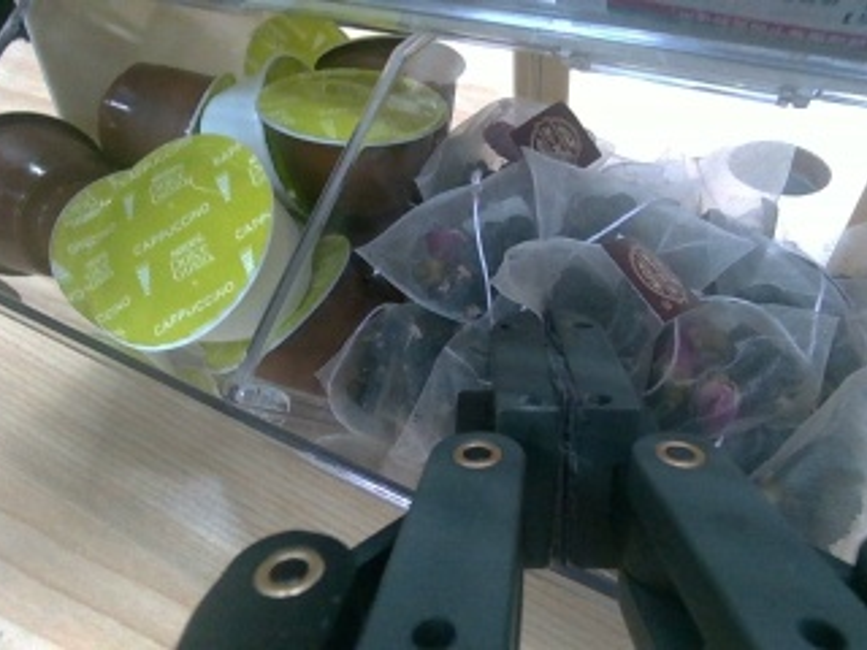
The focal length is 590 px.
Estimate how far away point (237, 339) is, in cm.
13.2
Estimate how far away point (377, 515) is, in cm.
18.3
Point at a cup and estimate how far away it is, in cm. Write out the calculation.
Pixel: (155, 96)
Edges: (98, 134), (205, 75)
Size in the image = sqrt((205 - 98)^2 + (134 - 75)^2) = 122 px
True size ≈ 3.9 cm
Depth = focal length * true size / size in the image = 590 * 3.9 / 122 = 18.9 cm
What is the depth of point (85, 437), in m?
0.207
